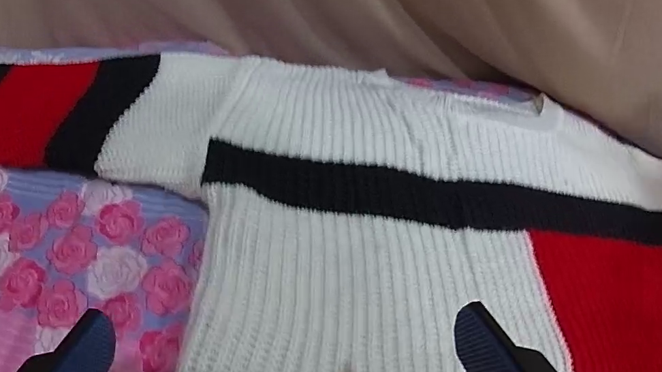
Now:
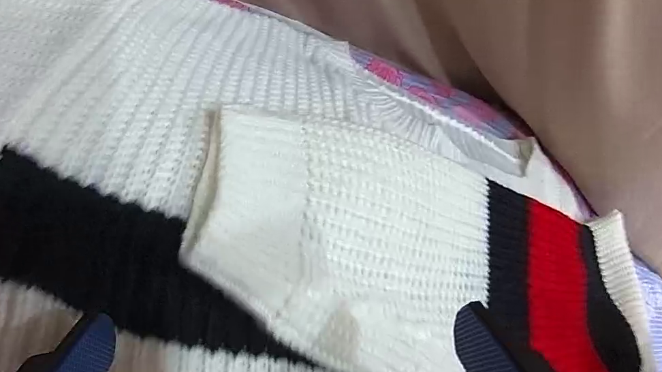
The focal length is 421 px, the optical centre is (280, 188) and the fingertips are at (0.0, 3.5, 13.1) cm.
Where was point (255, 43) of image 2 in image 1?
[322, 80]
